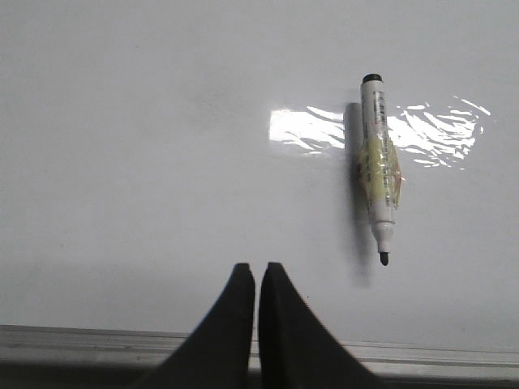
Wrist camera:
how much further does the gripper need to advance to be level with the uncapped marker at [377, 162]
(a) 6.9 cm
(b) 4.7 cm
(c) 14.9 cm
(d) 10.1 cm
c
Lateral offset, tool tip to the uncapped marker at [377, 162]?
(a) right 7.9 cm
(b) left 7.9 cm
a
